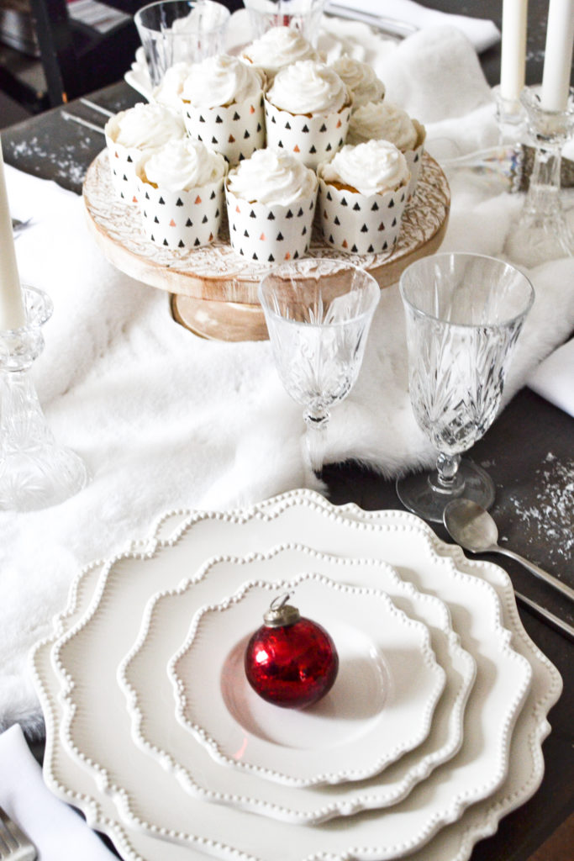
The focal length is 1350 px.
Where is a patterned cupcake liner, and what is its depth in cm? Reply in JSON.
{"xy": [360, 219], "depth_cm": 102.1}
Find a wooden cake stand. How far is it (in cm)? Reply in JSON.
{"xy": [234, 277], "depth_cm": 101.5}
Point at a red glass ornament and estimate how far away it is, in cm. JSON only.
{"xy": [290, 658], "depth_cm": 78.8}
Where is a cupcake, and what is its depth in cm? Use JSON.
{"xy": [363, 198], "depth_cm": 100.8}
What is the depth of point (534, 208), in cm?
121.0
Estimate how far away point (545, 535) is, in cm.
96.1
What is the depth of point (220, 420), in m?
1.05
